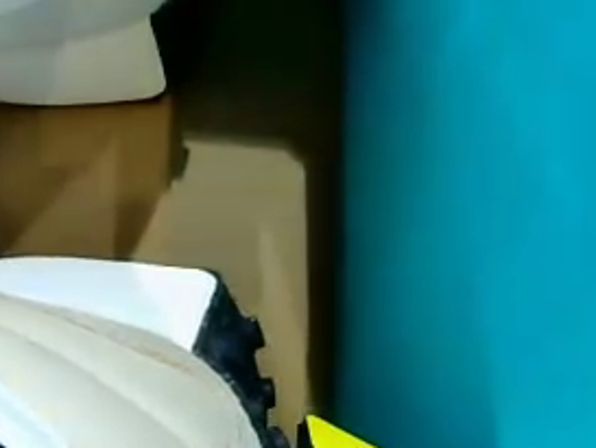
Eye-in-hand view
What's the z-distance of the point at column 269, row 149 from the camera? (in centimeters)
17.5 cm

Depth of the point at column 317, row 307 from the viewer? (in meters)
0.174 m

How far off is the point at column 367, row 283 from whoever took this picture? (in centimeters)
14.8 cm

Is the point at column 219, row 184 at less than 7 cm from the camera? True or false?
False

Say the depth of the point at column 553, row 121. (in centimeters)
6.8 cm

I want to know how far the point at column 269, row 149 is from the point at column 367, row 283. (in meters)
0.064 m

